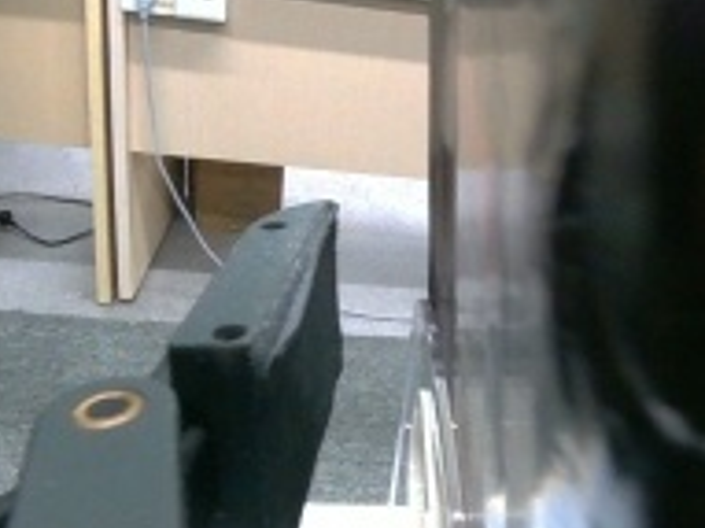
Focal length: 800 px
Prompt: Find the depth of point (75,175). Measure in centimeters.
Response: Maybe 216.4 cm.

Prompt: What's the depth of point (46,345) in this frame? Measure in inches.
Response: Estimated at 61.1 in.

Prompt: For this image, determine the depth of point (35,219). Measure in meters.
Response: The depth is 1.944 m.

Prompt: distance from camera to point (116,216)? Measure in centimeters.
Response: Depth: 158.5 cm.

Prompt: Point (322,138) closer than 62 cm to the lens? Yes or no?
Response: No

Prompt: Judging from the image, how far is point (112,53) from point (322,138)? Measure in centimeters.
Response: Best guess: 38.6 cm.

